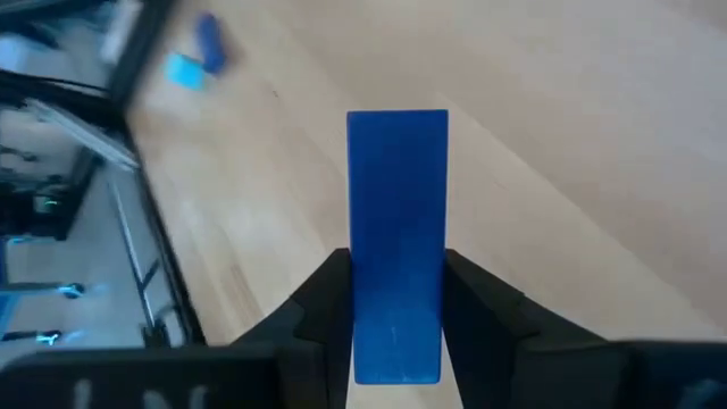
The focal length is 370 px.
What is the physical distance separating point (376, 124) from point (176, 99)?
472 mm

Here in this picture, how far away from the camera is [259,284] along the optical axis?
1.082ft

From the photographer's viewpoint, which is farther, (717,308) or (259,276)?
(259,276)

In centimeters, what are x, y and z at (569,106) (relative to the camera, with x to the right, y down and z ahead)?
(10.2, -4.6, 17.8)

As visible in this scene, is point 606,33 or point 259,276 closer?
point 606,33

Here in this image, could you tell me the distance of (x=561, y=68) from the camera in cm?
18.3

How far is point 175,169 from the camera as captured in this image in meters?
0.455

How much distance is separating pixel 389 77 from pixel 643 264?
0.190m

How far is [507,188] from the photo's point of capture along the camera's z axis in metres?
0.190

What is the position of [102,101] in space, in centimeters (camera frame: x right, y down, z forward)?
(-39.8, -15.3, 55.7)

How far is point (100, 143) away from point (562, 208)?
0.595m

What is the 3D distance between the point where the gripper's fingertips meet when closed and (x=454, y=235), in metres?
0.104

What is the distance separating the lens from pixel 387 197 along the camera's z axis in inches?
3.49

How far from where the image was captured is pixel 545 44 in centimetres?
19.0

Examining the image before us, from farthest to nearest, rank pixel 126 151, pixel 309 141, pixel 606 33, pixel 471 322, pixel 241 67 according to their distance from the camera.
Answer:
pixel 126 151 > pixel 241 67 > pixel 309 141 > pixel 606 33 > pixel 471 322

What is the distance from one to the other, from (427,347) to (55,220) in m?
0.770

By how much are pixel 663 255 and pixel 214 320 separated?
0.362m

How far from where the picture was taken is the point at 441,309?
0.094 metres

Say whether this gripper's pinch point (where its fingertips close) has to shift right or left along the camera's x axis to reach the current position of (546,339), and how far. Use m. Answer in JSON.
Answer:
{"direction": "right", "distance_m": 0.019}

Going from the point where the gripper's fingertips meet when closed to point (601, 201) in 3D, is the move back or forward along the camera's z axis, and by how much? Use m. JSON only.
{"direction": "forward", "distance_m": 0.053}

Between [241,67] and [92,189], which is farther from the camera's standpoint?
[92,189]

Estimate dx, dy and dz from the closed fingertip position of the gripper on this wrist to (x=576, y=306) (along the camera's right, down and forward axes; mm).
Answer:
(84, 28, 51)

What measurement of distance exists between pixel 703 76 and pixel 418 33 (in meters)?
0.159

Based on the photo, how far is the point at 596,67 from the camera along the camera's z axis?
0.172 metres

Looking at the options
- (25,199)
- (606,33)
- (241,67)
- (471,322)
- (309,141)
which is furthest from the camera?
(25,199)

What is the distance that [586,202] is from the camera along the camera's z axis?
0.165 metres

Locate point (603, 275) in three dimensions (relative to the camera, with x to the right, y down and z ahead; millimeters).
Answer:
(104, 32, 156)
